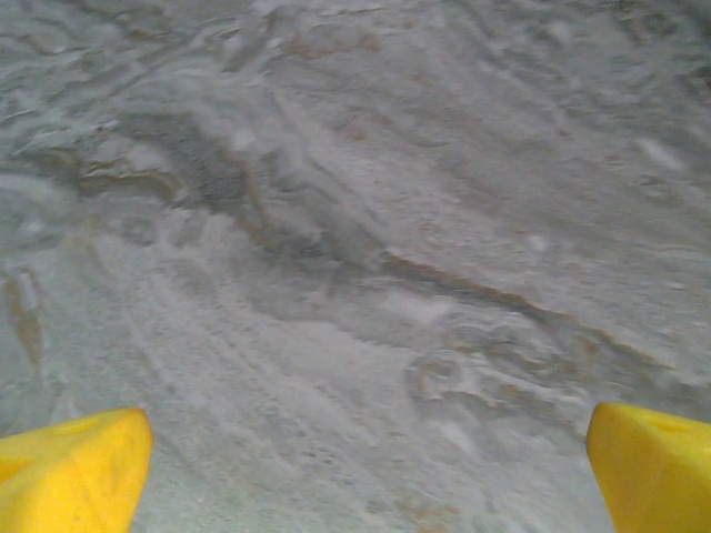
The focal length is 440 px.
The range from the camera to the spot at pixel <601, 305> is 0.24 m.
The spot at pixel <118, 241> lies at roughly 0.22 m from the camera.
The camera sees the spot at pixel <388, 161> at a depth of 0.25 m.
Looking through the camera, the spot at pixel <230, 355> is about 0.21 m away.
